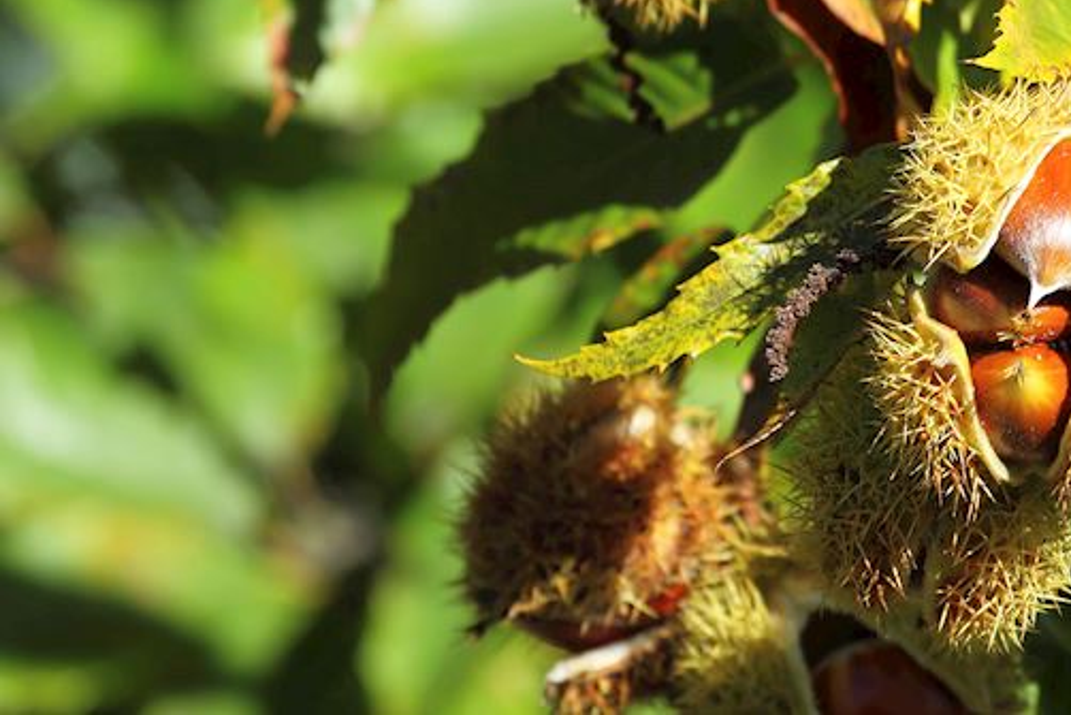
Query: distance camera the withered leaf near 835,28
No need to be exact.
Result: roughly 0.59 m
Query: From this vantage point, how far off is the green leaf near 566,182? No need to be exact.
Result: roughly 0.65 m
